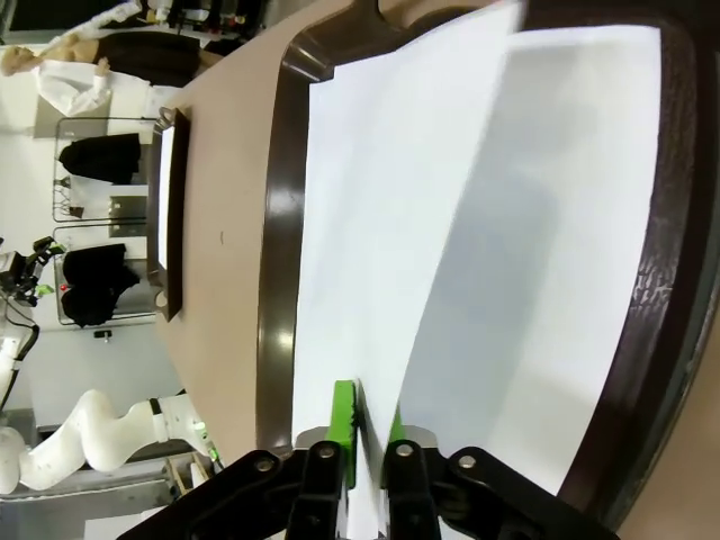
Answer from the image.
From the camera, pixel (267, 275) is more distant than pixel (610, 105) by 19.3 centimetres.
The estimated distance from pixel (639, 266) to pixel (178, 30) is 334.0 centimetres.
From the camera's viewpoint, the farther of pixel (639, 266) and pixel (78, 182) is pixel (78, 182).
